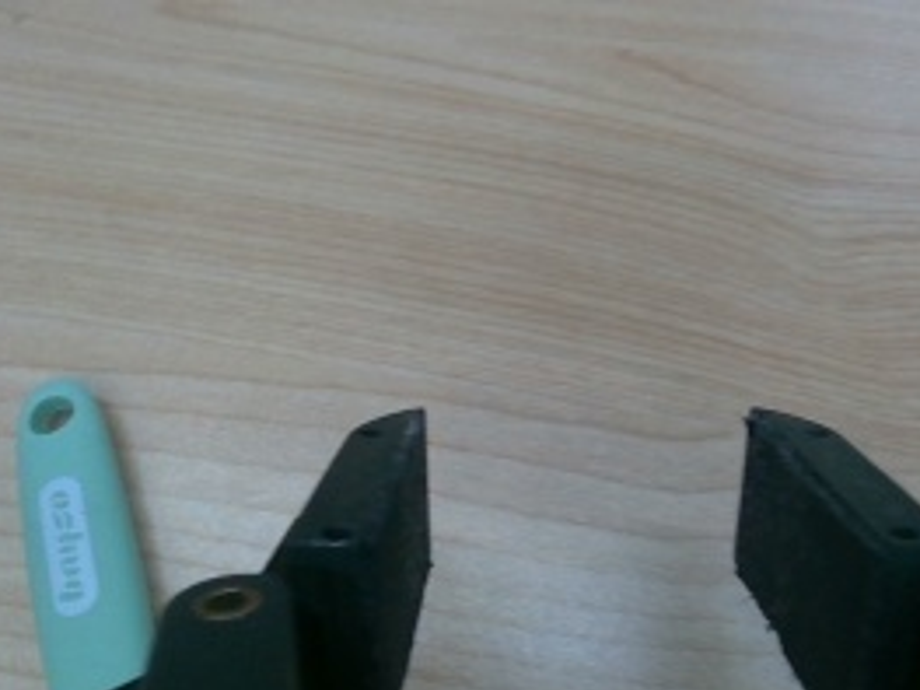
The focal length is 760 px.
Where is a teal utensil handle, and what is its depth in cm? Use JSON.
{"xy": [85, 565], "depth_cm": 12.3}
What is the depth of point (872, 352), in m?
0.147
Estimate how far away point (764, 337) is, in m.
0.148
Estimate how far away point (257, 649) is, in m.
0.061
